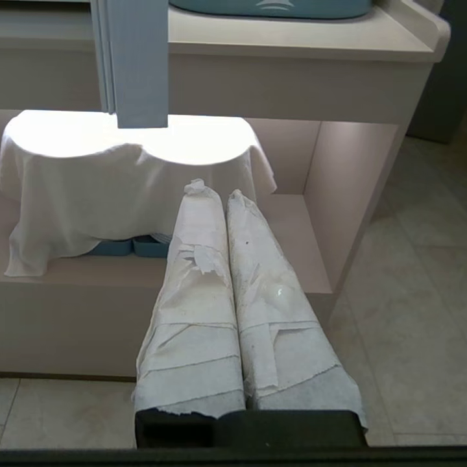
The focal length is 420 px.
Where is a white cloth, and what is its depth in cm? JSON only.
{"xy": [95, 177], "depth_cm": 81.7}
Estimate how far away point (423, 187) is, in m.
1.80
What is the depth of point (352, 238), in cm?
78.4
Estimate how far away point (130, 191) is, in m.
0.83
